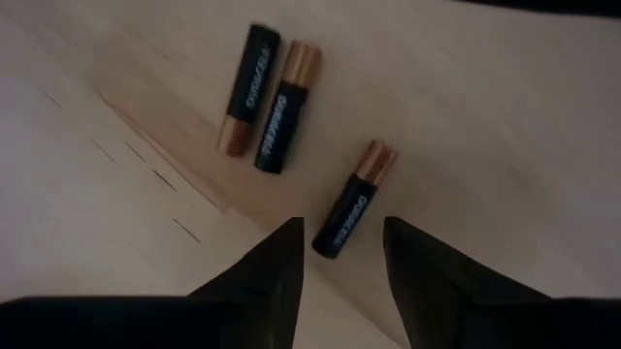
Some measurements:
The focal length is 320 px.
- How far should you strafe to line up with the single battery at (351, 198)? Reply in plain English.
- Approximately 0.1 in to the right.
